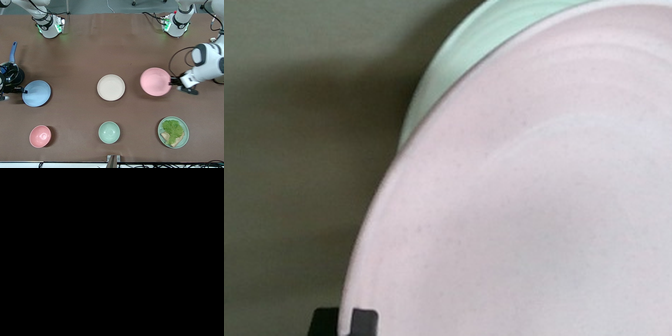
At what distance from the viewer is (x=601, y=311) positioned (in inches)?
8.13

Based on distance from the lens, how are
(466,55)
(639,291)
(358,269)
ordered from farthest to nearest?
1. (466,55)
2. (639,291)
3. (358,269)

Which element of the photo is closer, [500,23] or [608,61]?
[608,61]

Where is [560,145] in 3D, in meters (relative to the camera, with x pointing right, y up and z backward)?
(0.034, 0.007, -0.178)

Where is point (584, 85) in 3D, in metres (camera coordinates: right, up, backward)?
(0.041, 0.025, -0.172)

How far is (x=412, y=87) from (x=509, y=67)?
117 mm

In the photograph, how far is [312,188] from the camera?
0.253 meters

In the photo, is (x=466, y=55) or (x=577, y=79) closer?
(x=577, y=79)

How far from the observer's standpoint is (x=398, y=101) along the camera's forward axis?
10.46 inches

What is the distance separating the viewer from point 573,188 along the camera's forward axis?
18.5cm

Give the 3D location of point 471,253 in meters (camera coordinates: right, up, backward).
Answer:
(0.007, -0.026, -0.173)

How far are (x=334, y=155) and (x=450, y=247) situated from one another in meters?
0.107

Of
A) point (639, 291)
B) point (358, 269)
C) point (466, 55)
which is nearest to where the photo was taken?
point (358, 269)

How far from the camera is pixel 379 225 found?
149 millimetres

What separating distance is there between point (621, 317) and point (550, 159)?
0.242ft

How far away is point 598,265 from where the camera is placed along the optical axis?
7.86 inches

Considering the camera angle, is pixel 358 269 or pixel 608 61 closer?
pixel 358 269

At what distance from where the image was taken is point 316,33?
9.45 inches

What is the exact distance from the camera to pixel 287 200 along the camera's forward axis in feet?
0.815

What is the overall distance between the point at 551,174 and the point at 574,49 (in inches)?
1.56

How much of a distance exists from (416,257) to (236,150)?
115mm

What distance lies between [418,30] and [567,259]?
0.131 metres

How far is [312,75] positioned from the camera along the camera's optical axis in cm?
24.3
